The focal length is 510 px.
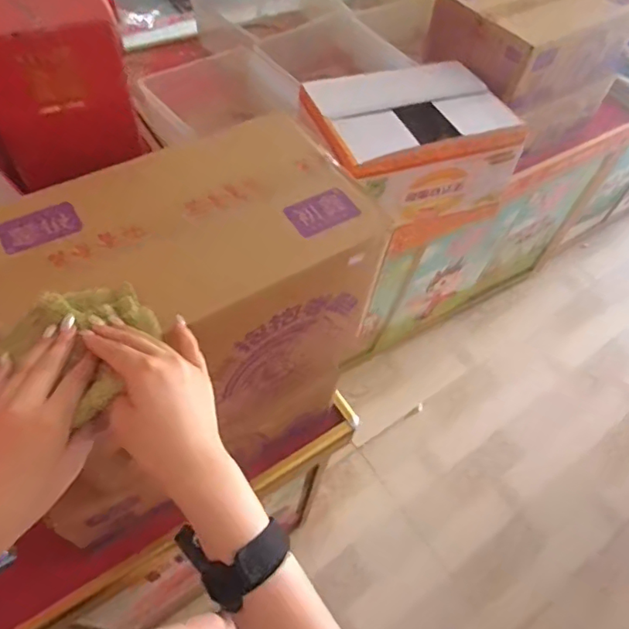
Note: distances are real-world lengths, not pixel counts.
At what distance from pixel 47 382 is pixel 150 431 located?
86 millimetres

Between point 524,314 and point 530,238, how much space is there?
312 mm

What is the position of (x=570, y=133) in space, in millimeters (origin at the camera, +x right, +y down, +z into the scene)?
(659, -467, 1306)

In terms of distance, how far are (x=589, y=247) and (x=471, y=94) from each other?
1.330 metres

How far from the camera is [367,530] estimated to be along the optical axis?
1419 millimetres

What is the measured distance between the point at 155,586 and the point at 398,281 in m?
0.859

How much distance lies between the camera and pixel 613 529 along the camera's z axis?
54.14 inches

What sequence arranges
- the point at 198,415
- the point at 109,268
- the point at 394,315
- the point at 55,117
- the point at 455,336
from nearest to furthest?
the point at 198,415 → the point at 109,268 → the point at 55,117 → the point at 394,315 → the point at 455,336

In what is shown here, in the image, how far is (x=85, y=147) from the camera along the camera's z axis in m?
0.585

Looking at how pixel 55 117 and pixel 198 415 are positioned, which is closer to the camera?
pixel 198 415

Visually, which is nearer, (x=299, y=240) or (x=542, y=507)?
(x=299, y=240)

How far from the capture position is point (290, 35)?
4.374ft

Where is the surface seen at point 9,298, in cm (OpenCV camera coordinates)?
(-26.6, -1.4, 44.3)

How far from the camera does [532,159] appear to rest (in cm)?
126.4

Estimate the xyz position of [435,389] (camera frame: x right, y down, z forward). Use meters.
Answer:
(0.385, 0.238, 1.652)

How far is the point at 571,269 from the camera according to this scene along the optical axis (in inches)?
79.45

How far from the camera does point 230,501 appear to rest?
1.192 ft

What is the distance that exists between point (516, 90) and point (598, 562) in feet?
3.842

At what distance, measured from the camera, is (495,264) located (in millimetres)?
1698

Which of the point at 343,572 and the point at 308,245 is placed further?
the point at 343,572

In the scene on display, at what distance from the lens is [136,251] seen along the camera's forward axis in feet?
1.587

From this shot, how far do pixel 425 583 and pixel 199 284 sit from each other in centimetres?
119.4

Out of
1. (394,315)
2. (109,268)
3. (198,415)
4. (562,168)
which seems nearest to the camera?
(198,415)
